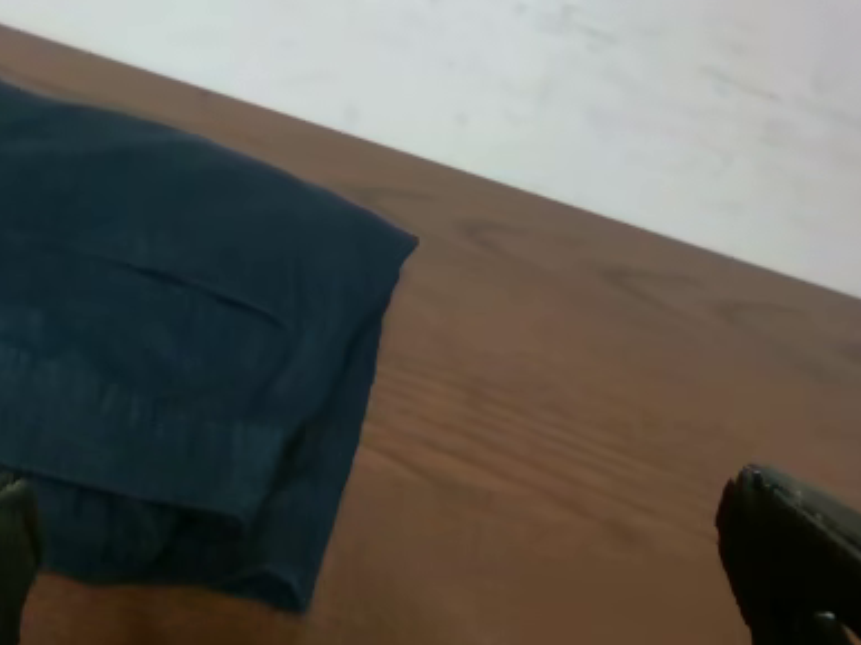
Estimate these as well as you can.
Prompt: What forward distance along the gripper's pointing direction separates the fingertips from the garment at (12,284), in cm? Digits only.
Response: 17.5

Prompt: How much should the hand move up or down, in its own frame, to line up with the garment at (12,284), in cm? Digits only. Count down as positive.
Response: 6.3

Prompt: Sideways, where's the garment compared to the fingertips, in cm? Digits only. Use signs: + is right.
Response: -14.3

